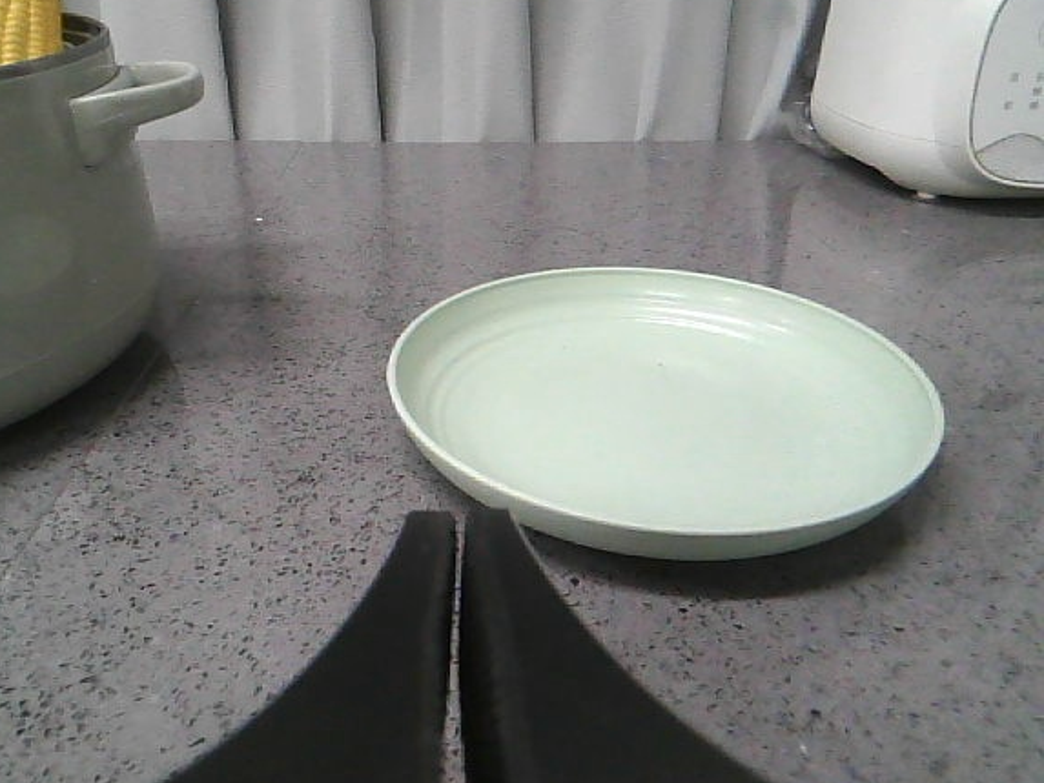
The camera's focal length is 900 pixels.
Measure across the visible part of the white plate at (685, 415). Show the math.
True span ≈ 18.4 cm
Opposite edges: (389, 384), (938, 442)
Span in pixels = sqrt((938 - 389)^2 + (442 - 384)^2) = 552 px
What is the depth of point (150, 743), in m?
0.23
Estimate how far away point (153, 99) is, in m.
0.33
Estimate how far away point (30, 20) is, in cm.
36.8
